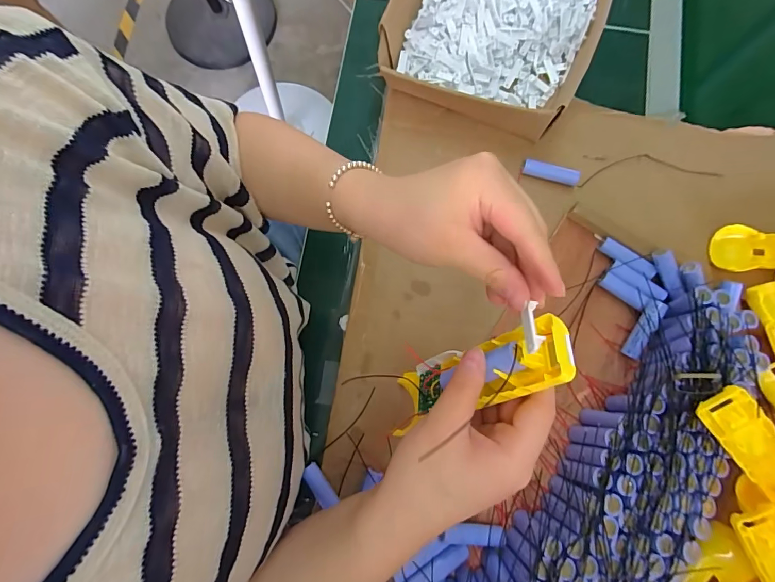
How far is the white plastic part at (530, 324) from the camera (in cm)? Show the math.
Edge pixels: (527, 301), (536, 351)
Real size: about 2.9 cm
Apparent size = sqrt((536 - 527)^2 + (351 - 301)^2) = 51 px
Focal length: about 400 px
Distance = focal length * real size / apparent size = 400 * 2.9 / 51 = 22.7 cm
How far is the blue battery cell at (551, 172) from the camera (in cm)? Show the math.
Edge pixels: (522, 165), (579, 180)
Real size: about 7.0 cm
Apparent size = sqrt((579 - 522)^2 + (180 - 165)^2) = 59 px
Distance = focal length * real size / apparent size = 400 * 7.0 / 59 = 47.5 cm
